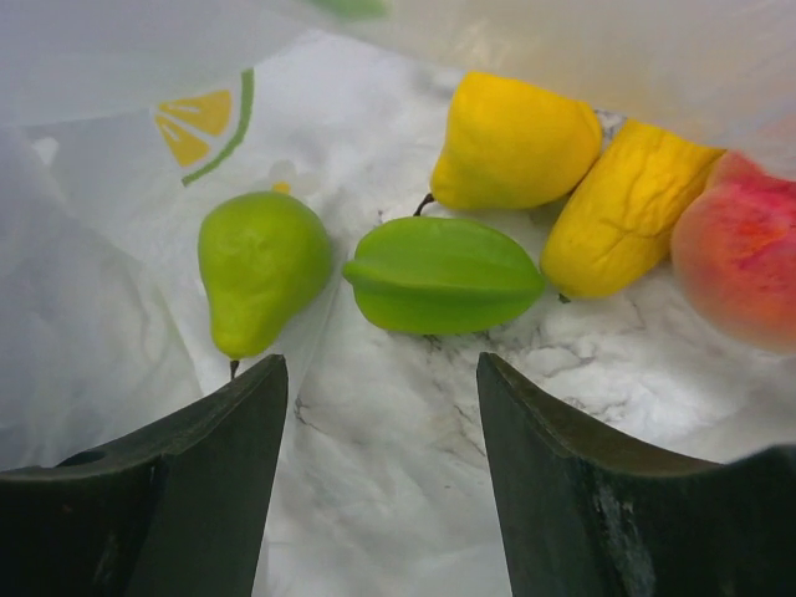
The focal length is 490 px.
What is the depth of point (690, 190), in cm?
18.9
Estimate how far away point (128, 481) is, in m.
0.062
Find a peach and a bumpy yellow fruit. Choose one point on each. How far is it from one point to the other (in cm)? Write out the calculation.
Peach: at (734, 239), depth ≈ 15.7 cm
Bumpy yellow fruit: at (612, 230), depth ≈ 19.6 cm
Offset in the image plane ≈ 2.4 cm
Depth offset = 19.6 − 15.7 = 3.9 cm
Distance = √(offset in the image plane² + depth offset²) = √(2.4² + 3.9²) = 4.6 cm
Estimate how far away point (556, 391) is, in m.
0.231
